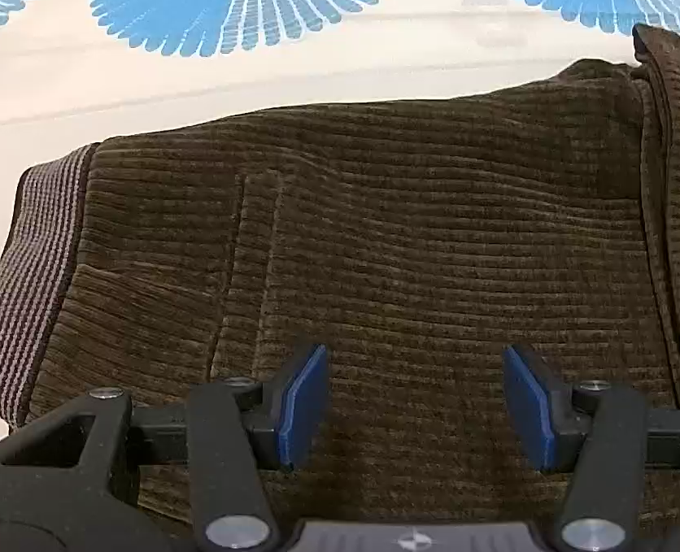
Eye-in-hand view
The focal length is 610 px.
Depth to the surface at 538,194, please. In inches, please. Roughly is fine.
About 11 in

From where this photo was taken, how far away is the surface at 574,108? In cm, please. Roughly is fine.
About 29 cm

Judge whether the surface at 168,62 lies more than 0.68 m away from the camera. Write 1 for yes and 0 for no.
0

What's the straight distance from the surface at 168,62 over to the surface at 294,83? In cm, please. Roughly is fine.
About 9 cm

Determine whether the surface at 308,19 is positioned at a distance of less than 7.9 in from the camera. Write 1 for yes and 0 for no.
0

